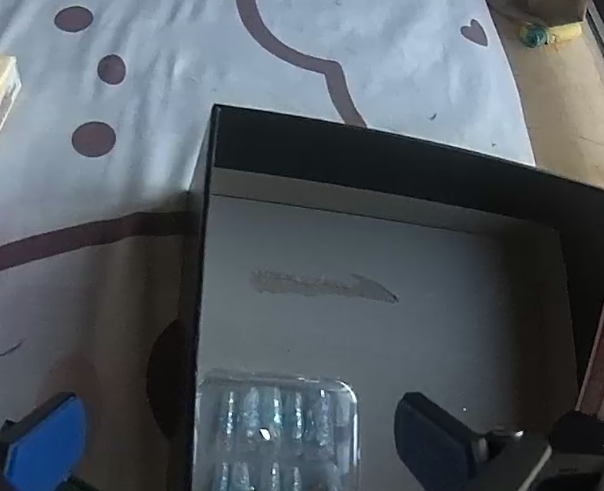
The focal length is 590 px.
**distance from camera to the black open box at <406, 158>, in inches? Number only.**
9.5

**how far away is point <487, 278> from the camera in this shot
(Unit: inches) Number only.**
11.6

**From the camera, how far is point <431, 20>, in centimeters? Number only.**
36.7

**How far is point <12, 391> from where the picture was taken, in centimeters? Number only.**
21.1

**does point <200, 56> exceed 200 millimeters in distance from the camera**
yep

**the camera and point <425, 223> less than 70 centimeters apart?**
yep

